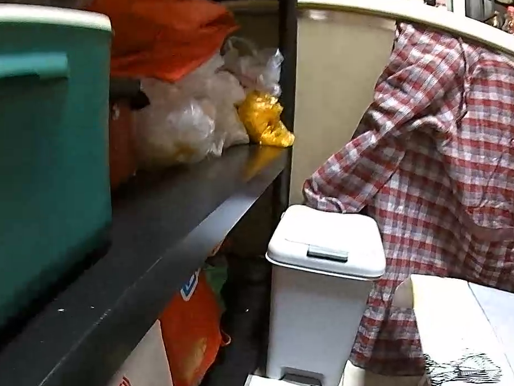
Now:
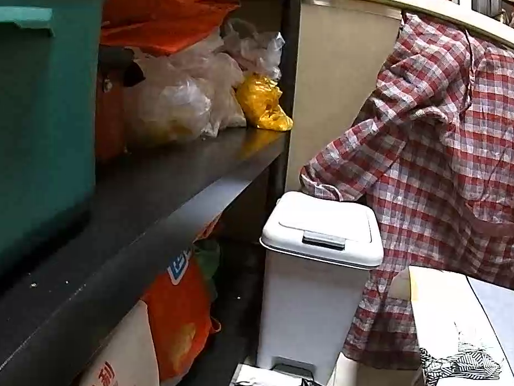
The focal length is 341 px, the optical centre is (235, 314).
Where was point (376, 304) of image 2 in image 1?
[381, 312]
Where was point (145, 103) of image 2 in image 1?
[152, 127]
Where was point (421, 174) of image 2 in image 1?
[421, 183]
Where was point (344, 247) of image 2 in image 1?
[347, 259]
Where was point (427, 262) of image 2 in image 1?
[430, 270]
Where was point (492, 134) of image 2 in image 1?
[489, 140]
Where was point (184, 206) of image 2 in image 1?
[196, 228]
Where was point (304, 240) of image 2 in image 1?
[308, 254]
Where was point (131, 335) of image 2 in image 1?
[145, 350]
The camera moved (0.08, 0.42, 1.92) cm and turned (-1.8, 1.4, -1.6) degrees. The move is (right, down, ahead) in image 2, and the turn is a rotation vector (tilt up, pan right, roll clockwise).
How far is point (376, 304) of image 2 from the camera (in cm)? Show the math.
In image 1: (381, 312)
Lens distortion: too large to triangulate
Depth ≈ 69.4 cm
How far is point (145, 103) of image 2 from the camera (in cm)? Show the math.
In image 1: (152, 127)
Lens distortion: too large to triangulate
Depth ≈ 33.0 cm
